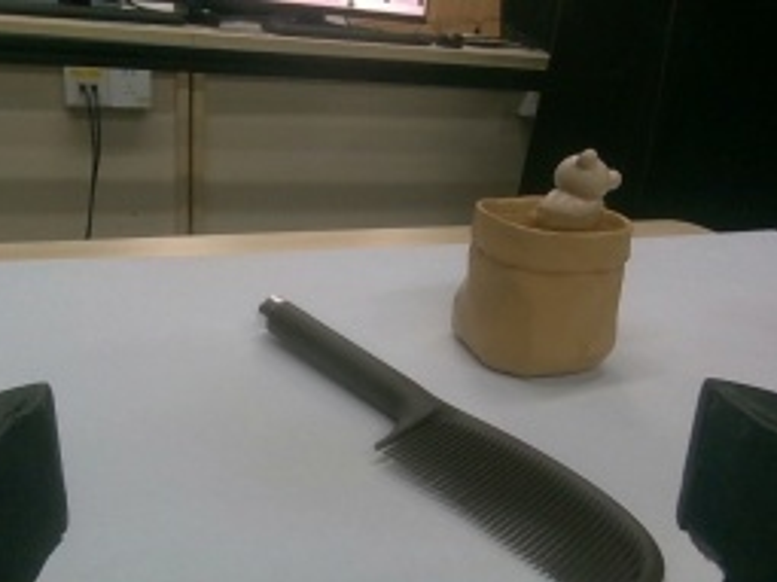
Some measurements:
Would the gripper, opening to 100 millimeters, be too small for the tan pouch-like cup?
no
In image coordinates, is the handle located right or left of the black comb?
left
Horizontal direction for moving the handle to the tan pouch-like cup? (left/right)
right
To land on the tan pouch-like cup, should the black comb move up or down on screen?
up
